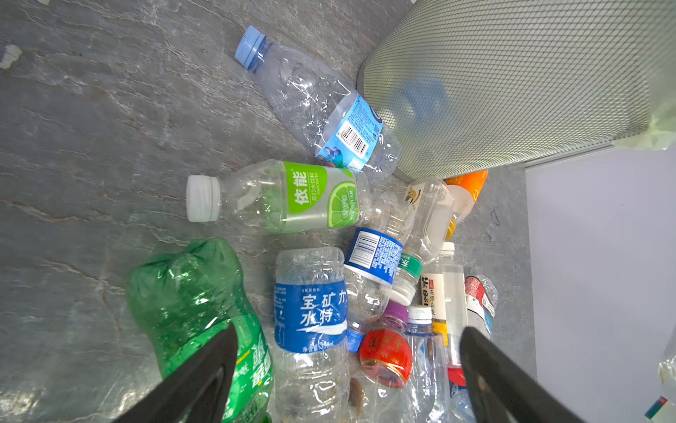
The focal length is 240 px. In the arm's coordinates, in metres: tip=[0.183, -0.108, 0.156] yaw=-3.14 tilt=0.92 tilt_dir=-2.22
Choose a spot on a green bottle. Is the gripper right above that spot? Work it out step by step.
Green bottle: pixel (186, 297)
Where the gripper would land: (253, 310)
Offset right in the image: about -0.043 m
Offset up in the image: about 0.012 m
Image right, in the arm's axes = (cos(yaw), sin(yaw)) = (cos(-3.14), sin(-3.14)) = (-1.000, -0.002)
Image up, in the arm's axes = (-sin(yaw), cos(yaw)) = (0.002, -1.000)
Move = offset right * image right + offset up * image up = -0.043 * (-1.000, -0.002) + 0.012 * (0.002, -1.000) = (0.043, -0.012) m
Target = tip + move = (0.183, -0.108) + (0.043, -0.012) = (0.226, -0.120) m
Distance to move = sqrt(0.043^2 + (-0.012)^2) = 0.045 m
Lined up (within 0.02 m)? 0.045 >= 0.02, so no
